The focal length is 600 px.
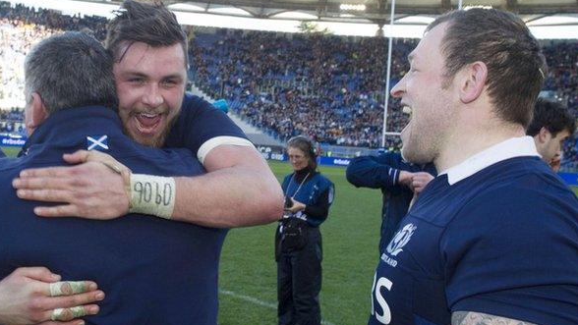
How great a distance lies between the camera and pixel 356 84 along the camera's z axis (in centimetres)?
4826

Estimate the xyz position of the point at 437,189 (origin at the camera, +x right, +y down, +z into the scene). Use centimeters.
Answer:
(51, 9, 204)

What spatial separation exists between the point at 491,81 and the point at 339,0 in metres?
42.4

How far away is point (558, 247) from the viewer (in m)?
1.44

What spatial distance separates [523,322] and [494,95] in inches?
30.2

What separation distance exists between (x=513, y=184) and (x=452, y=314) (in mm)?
389

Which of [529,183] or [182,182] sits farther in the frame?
[182,182]

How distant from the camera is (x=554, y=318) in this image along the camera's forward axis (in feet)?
4.63

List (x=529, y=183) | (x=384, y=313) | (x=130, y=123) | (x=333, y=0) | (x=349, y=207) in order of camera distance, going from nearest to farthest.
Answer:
(x=529, y=183), (x=384, y=313), (x=130, y=123), (x=349, y=207), (x=333, y=0)

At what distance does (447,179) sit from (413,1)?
40898mm

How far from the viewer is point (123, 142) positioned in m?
1.98

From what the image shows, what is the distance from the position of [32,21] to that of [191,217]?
46870 millimetres

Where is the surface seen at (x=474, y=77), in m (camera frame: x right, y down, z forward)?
(0.59, -0.27, 1.91)

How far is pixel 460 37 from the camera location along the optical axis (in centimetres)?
196

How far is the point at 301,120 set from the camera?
142ft

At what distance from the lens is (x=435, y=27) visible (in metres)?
2.10

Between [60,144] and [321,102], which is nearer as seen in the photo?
[60,144]

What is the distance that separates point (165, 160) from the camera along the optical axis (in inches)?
81.6

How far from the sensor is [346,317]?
293 inches

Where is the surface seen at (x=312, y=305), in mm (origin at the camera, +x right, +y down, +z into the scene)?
(242, 1507, 6299)

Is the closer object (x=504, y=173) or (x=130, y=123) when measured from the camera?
(x=504, y=173)

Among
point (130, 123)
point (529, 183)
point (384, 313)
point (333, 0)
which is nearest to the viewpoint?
point (529, 183)

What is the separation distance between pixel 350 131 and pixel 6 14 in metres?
26.0
